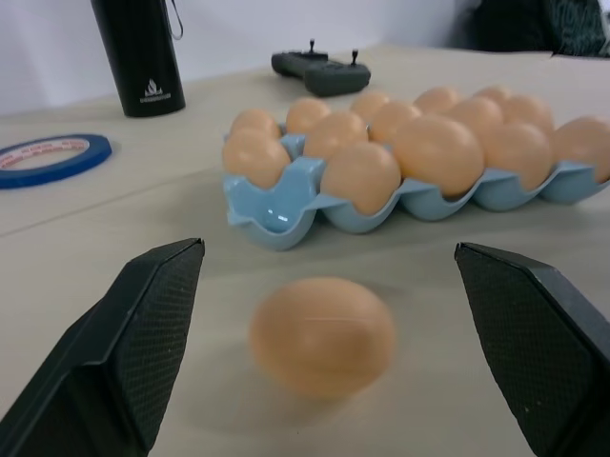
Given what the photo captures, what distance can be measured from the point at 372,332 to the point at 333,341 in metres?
0.01

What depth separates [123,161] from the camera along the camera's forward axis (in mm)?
363

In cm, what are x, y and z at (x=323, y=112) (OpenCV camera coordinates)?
(1.6, -9.1, 28.6)

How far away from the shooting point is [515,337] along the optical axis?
75 mm

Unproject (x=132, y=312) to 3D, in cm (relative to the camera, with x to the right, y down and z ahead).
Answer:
(-2.9, 1.4, 6.3)

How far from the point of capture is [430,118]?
21.3 cm

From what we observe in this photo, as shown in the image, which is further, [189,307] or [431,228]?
[431,228]

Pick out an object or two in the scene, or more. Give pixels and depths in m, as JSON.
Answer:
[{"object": "loose egg", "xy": [323, 335], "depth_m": 0.119}]

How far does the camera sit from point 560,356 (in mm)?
63

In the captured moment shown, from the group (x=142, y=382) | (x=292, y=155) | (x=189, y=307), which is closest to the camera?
(x=142, y=382)

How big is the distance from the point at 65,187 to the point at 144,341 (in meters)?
0.31

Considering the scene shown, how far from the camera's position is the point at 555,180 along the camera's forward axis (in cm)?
21.9

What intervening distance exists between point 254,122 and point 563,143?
0.666 ft

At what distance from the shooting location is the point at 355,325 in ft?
0.39

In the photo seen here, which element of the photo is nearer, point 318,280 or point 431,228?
point 318,280

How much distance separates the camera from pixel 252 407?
0.426ft

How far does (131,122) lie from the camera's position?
1.620ft

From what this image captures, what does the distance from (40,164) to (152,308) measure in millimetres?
384
